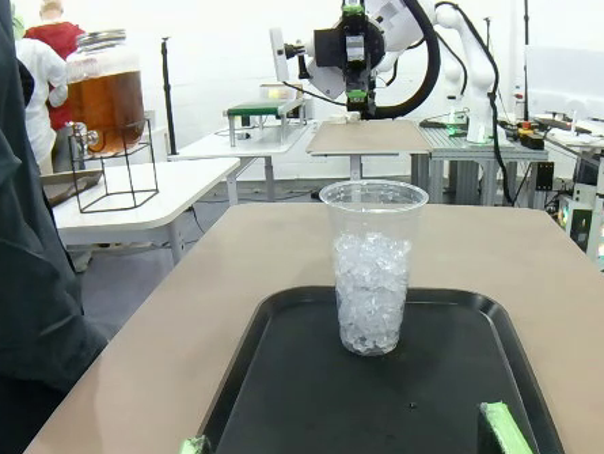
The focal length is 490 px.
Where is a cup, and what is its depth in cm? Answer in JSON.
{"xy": [371, 268], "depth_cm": 40.5}
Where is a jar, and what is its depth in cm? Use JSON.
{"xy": [109, 90], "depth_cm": 85.1}
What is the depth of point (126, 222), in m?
0.874
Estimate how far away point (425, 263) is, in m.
0.646
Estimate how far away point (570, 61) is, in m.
2.070
